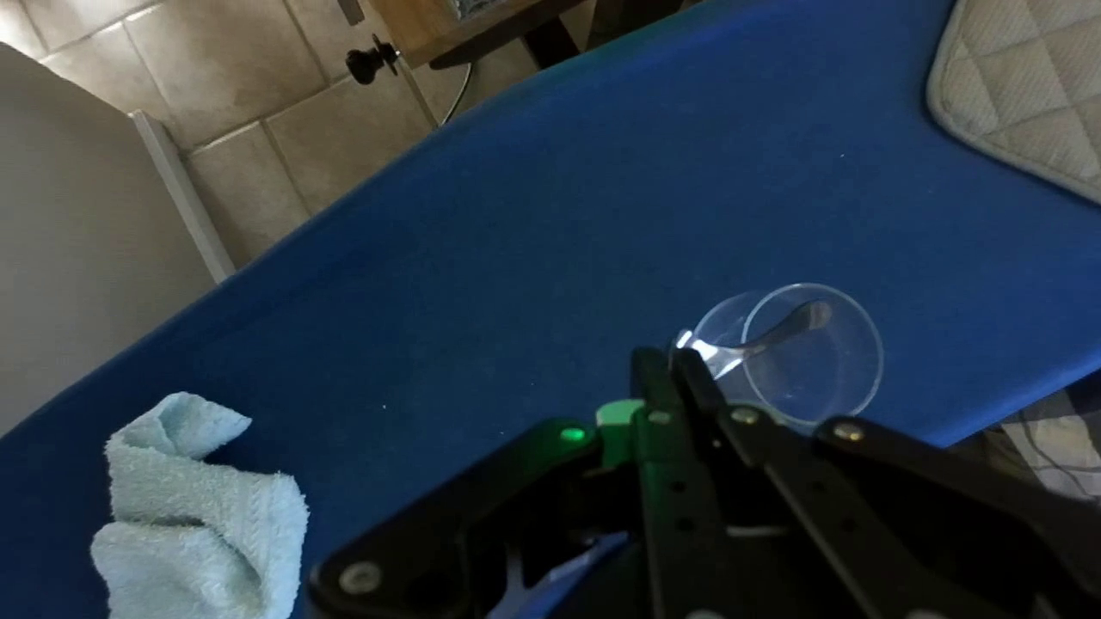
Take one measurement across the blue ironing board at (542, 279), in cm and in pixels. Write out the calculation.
Real size ≈ 63.6 cm
Opposite edges: (96, 371), (1035, 179)
Size in the image = √((1035 − 96)² + (371 − 179)²) = 958 px
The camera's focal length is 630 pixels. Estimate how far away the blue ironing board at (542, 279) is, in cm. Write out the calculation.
Distance from the camera = focal length × real size / size in the image = 630 × 63.6 / 958 = 41.8 cm
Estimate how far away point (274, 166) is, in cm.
128.6
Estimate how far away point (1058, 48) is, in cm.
44.3
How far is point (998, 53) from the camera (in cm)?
44.1
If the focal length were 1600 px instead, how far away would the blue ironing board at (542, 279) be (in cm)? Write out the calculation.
Distance from the camera = focal length × real size / size in the image = 1600 × 63.6 / 958 = 106.2 cm
